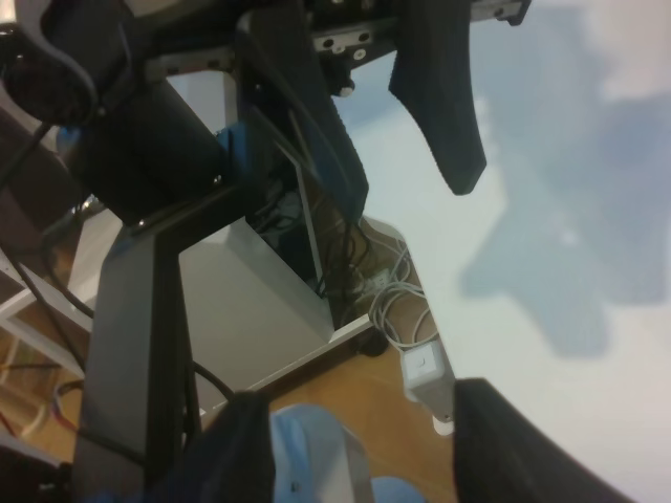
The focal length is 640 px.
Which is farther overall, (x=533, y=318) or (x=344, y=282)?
(x=344, y=282)

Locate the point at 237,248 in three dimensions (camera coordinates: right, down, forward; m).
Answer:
(-0.194, -0.007, 1.231)

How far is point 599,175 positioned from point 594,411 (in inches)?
5.22

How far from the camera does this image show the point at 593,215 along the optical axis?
0.33 meters

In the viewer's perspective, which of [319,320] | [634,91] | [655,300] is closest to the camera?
[655,300]

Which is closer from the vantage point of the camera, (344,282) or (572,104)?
(572,104)

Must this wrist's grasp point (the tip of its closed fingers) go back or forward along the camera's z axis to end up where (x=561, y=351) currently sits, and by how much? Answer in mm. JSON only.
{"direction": "forward", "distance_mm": 178}

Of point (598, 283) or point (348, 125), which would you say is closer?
point (598, 283)

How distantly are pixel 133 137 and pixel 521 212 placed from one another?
0.911 ft

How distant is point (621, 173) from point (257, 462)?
0.29 metres

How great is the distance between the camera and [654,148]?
0.33 m

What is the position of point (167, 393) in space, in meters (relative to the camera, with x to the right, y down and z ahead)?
(-0.105, 0.087, 0.395)

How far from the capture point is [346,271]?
5.392 ft

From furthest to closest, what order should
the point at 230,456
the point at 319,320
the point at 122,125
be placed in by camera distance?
the point at 319,320
the point at 122,125
the point at 230,456

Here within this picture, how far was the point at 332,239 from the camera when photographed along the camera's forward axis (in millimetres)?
1756

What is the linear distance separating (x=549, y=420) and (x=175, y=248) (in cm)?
32.4

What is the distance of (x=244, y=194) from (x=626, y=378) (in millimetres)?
308

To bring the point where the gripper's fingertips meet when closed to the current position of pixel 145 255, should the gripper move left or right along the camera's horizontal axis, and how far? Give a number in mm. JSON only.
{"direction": "left", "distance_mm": 147}

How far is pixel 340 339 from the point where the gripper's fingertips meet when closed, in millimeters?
1386

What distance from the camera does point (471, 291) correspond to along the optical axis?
1.148ft

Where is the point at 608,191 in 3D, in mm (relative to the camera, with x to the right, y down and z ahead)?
(140, -32, 334)

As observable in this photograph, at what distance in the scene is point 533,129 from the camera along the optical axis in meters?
0.39

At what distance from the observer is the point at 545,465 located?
0.280ft

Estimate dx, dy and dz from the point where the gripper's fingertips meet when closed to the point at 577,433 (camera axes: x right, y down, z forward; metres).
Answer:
(0.098, 0.047, 0.152)

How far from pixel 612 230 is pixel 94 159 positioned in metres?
0.35

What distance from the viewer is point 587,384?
28.3cm

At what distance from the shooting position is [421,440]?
49.76 inches
